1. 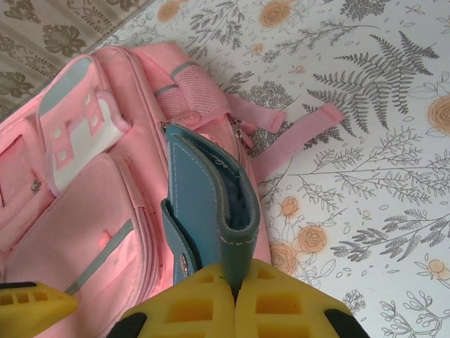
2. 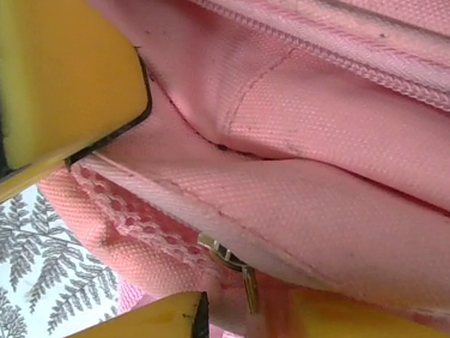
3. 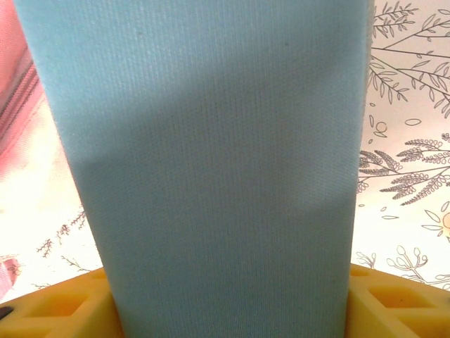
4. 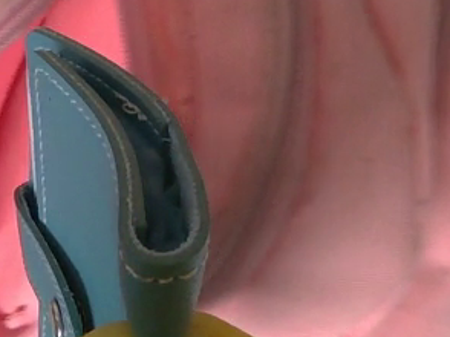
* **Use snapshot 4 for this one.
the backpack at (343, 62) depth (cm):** 18.3
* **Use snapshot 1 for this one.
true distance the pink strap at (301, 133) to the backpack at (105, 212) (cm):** 21.3
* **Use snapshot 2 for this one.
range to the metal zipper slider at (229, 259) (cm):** 9.7
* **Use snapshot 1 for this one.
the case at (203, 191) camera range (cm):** 10.3
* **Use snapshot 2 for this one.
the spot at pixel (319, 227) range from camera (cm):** 8.6
